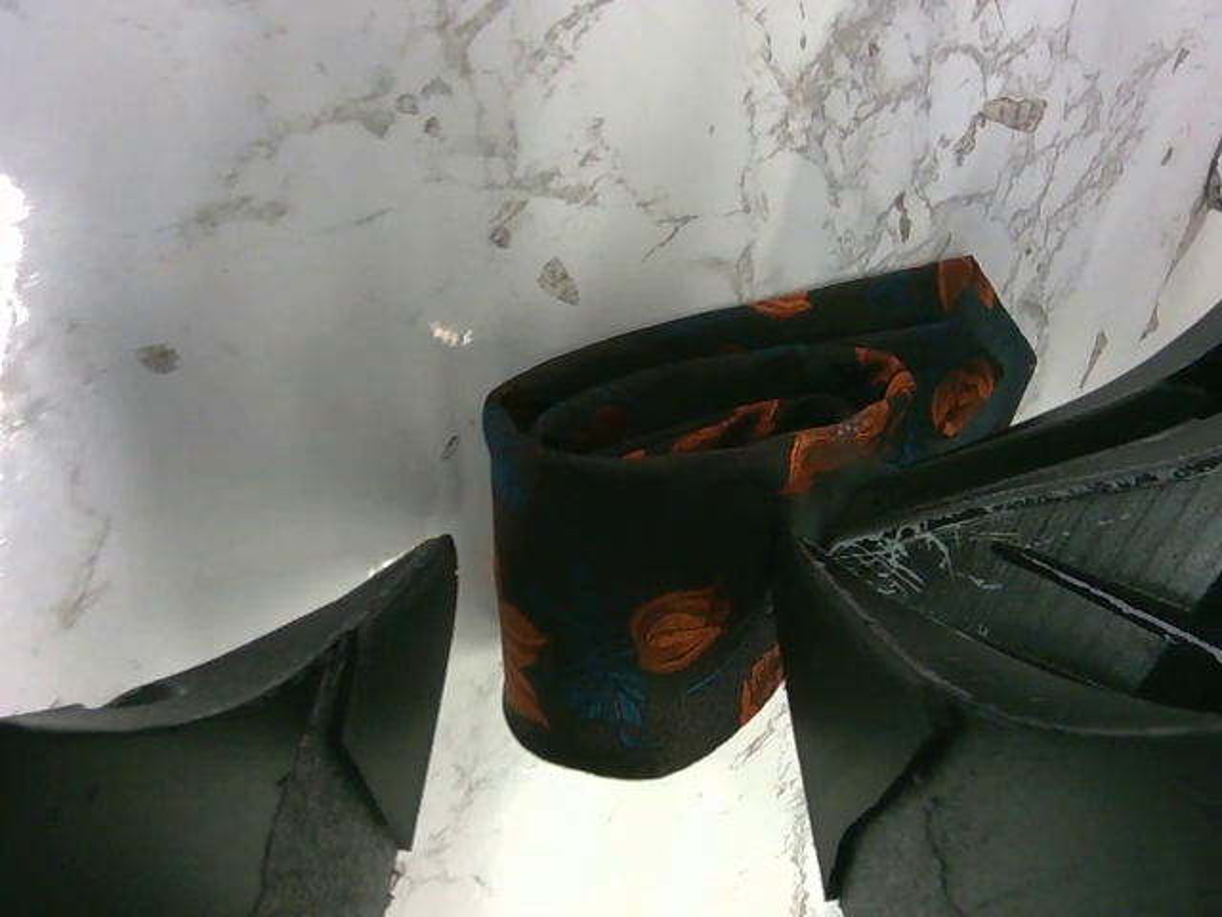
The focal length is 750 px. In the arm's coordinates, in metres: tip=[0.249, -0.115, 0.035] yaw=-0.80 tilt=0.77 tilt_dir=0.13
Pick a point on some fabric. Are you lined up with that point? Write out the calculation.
Fabric: pixel (694, 495)
Going straight down, the gripper lands at: (613, 554)
Offset right in the picture ≈ 0.005 m
Offset up in the picture ≈ 0.018 m
Picture right, in the arm's axes = (cos(yaw), sin(yaw)) = (cos(-0.80), sin(-0.80)) = (0.697, -0.717)
Picture up, in the arm's axes = (-sin(yaw), cos(yaw)) = (0.717, 0.697)
Move = offset right · picture right + offset up · picture up = 0.005 · (0.697, -0.717) + 0.018 · (0.717, 0.697) = (0.016, 0.009) m
Target = tip + move = (0.249, -0.115) + (0.016, 0.009) = (0.265, -0.106) m
Distance to move = √(0.016² + 0.009²) = 0.018 m
Lined up (within 0.02 m)? 0.018 < 0.02, so yes
